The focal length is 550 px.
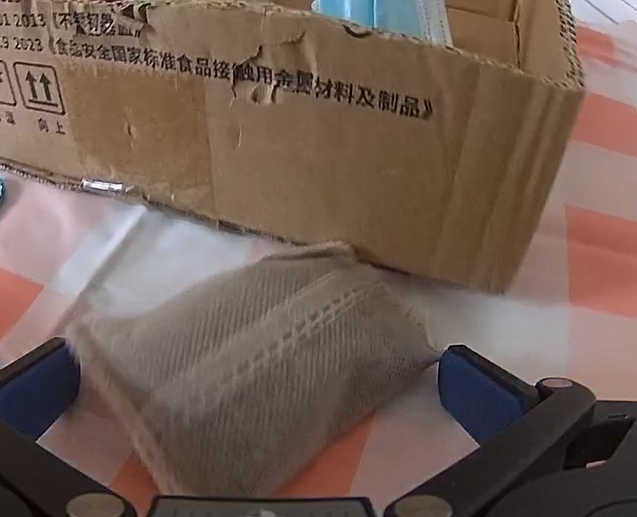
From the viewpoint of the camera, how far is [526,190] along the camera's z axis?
14.0 cm

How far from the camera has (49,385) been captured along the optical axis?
0.370ft

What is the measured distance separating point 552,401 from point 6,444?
8.4cm

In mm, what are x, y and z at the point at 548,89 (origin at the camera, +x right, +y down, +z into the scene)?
(55, -39, 119)

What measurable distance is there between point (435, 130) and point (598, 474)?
0.10 metres

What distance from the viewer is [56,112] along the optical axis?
6.80 inches

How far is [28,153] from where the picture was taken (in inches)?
7.58

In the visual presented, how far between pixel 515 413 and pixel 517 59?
24.4cm

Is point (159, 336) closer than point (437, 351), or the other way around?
point (159, 336)

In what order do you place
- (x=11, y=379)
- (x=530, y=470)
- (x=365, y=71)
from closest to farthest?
(x=530, y=470) → (x=11, y=379) → (x=365, y=71)

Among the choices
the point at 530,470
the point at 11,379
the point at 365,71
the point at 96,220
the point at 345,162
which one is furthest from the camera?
the point at 96,220

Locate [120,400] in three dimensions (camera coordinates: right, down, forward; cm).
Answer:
(-4.7, 3.5, 12.6)

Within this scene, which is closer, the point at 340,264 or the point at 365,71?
the point at 365,71

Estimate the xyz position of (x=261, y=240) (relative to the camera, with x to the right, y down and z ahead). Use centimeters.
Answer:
(-1.9, -0.6, 18.8)

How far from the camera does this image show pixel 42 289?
166 mm

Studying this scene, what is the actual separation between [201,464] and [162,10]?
0.12m

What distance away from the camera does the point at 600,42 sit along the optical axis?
34.2 cm

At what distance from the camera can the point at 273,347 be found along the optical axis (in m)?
0.14

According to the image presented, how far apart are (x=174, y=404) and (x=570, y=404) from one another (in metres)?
0.09

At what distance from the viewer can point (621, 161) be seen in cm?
24.3

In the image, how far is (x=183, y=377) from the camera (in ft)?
0.42

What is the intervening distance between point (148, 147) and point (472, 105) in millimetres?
101
